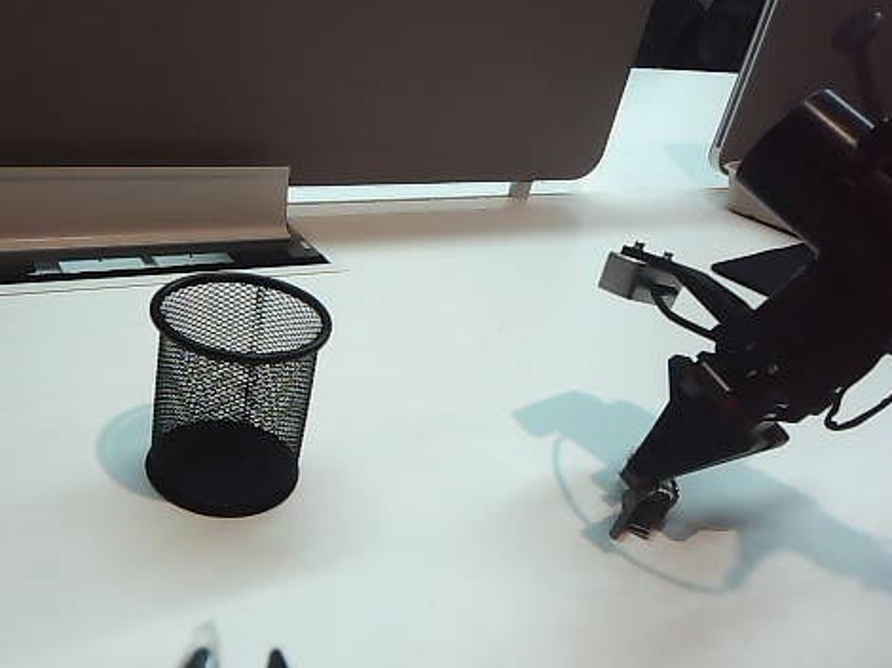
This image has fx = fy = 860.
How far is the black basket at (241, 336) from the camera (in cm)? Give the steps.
True span ≈ 12.8 cm
Edges: (236, 515), (242, 274)
Span in pixels = √((242 - 236)² + (515 - 274)²) = 241 px
Distance = focal length · true span / span in pixels = 860 · 12.8 / 241 = 45.7 cm
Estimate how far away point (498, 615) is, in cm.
40.7
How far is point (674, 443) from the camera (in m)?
0.468
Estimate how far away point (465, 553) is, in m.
0.442
